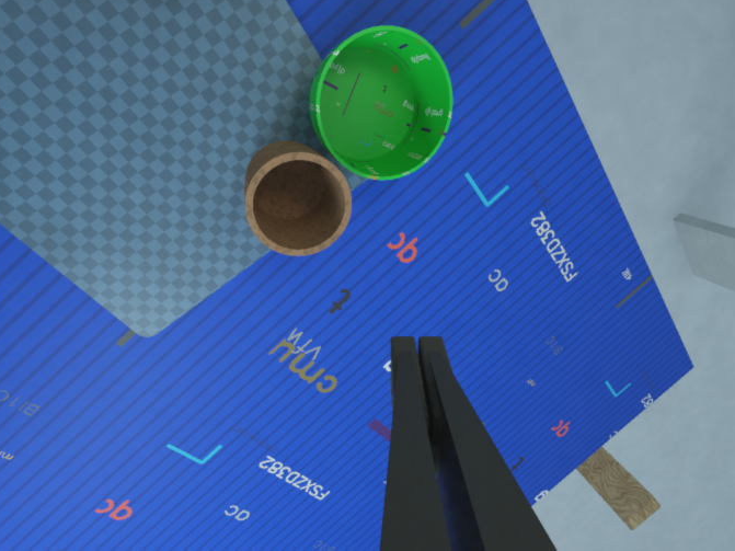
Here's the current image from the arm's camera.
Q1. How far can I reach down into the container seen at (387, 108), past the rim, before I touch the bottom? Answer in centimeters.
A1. 5.4 cm

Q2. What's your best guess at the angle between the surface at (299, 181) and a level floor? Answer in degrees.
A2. 0 degrees

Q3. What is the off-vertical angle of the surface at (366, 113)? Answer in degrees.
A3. 90 degrees

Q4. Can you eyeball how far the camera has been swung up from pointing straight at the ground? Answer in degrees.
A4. 30 degrees

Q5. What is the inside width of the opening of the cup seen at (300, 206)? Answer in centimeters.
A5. 6.1 cm

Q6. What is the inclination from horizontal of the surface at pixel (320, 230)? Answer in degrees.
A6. 90 degrees

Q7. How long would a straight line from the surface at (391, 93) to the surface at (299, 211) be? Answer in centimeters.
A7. 12.3 cm

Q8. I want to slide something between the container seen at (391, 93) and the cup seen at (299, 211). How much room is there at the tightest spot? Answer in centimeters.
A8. 0.4 cm

